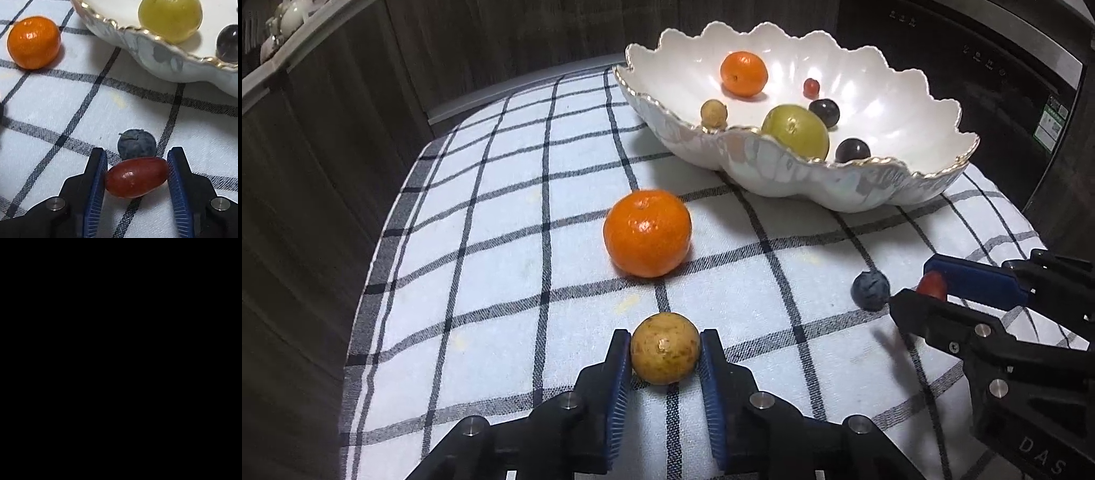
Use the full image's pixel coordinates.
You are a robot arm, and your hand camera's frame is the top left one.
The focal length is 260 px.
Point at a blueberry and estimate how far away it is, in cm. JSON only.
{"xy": [136, 144], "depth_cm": 14.3}
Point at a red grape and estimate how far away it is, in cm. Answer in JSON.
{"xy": [136, 177], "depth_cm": 10.7}
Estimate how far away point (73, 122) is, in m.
0.17
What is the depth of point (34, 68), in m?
0.20
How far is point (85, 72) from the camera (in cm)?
19.9
